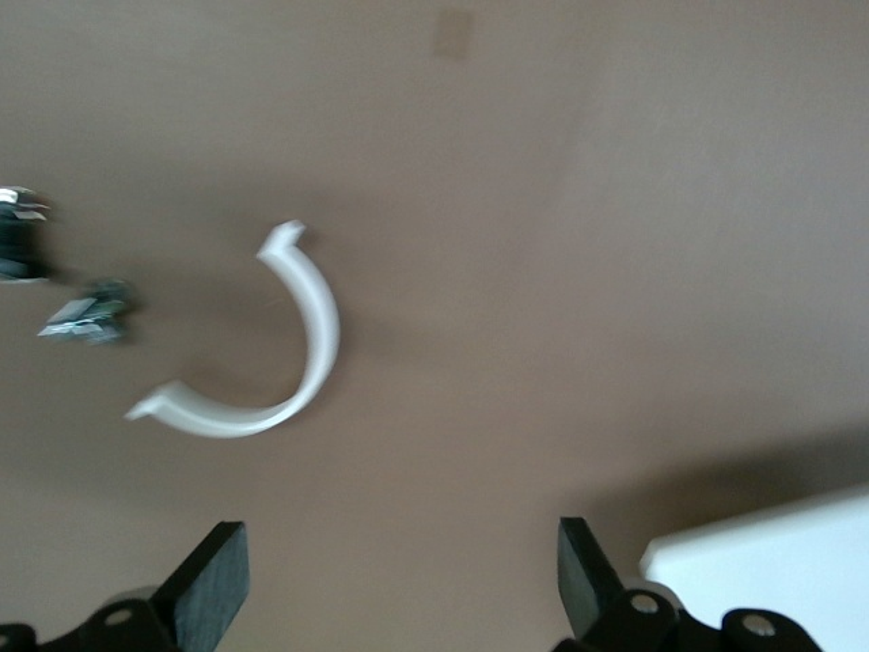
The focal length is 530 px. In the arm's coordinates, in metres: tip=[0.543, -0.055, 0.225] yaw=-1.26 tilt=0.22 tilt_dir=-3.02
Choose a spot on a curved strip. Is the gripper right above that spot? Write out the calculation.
Curved strip: at (182, 408)
Going straight down, the gripper lands at: (437, 317)
Error right in the picture ≈ -0.204 m
Error up in the picture ≈ -0.070 m
Picture right, in the arm's axes = (cos(yaw), sin(yaw)) = (cos(-1.26), sin(-1.26)) = (0.306, -0.952)
Picture up, in the arm's axes = (-sin(yaw), cos(yaw)) = (0.952, 0.306)
Move = error right × picture right + error up × picture up = -0.204 × (0.306, -0.952) + (-0.070) × (0.952, 0.306) = (-0.129, 0.173) m
Goal = tip + move = (0.543, -0.055) + (-0.129, 0.173) = (0.414, 0.118) m
Distance to move = √((-0.129)² + 0.173²) = 0.216 m
Lined up (within 0.02 m)? 0.216 ≥ 0.02, so no
